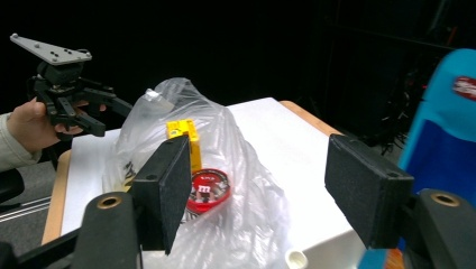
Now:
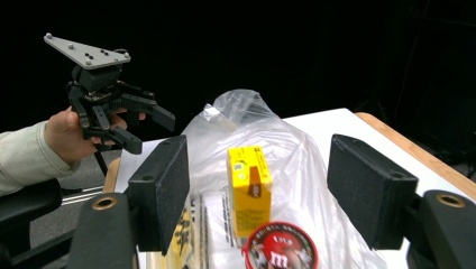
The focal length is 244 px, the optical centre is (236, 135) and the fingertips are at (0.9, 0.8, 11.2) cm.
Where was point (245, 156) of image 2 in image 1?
[179, 126]
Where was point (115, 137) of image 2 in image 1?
[80, 122]
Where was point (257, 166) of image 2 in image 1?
[188, 131]
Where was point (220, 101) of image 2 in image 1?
[159, 87]
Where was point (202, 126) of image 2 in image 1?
[145, 106]
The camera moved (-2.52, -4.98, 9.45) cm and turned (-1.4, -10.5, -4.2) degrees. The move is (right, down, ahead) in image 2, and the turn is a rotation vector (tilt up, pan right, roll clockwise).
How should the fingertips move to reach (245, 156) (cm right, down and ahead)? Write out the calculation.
Match in image 1: (179, 126)
Lens distortion: small
Without the rotation = (179, 126) rotated by (1.4, 10.5, 4.2) degrees = (226, 118)
Parallax in y = 118 - 156 = -38 px
Pixels from centre = 118 - 135 = -17 px
Depth = (focal length * move down - pixels from centre * move ahead) / parallax = (244 * (-4.98) - (-17) * 9.45) / (-38) = (-1215.12 - (-160.65)) / (-38) = -1054.47 / (-38) = 27.7 cm
Right of the camera = (x - centre x) * depth / focal length = (245 - 236) * 27.7 / 244 = 1.0 cm
Down from the camera = (y - centre y) * depth / focal length = (156 - 135) * 27.7 / 244 = 2.4 cm
Offset = (right, down, depth) - fingertips = (1.0, 2.4, 27.7) - (0.9, 0.8, 11.2) = (0.1, 1.6, 16.5) cm
Would the fingertips close on that exact spot? no
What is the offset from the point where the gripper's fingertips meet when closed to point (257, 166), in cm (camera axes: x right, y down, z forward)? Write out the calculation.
Match in image 1: (188, 131)
Lens distortion: small
Without the rotation = (188, 131) rotated by (1.4, 10.5, 4.2) degrees = (234, 123)
Parallax in y = 123 - 166 = -43 px
Pixels from centre = 123 - 135 = -12 px
Depth = (focal length * move down - pixels from centre * move ahead) / parallax = (244 * (-4.98) - (-12) * 9.45) / (-43) = (-1215.12 - (-113.4)) / (-43) = -1101.72 / (-43) = 25.6 cm
Right of the camera = (x - centre x) * depth / focal length = (257 - 236) * 25.6 / 244 = 2.2 cm
Down from the camera = (y - centre y) * depth / focal length = (166 - 135) * 25.6 / 244 = 3.3 cm
Offset = (right, down, depth) - fingertips = (2.2, 3.3, 25.6) - (0.9, 0.8, 11.2) = (1.3, 2.5, 14.4) cm
Would the fingertips close on that exact spot? no
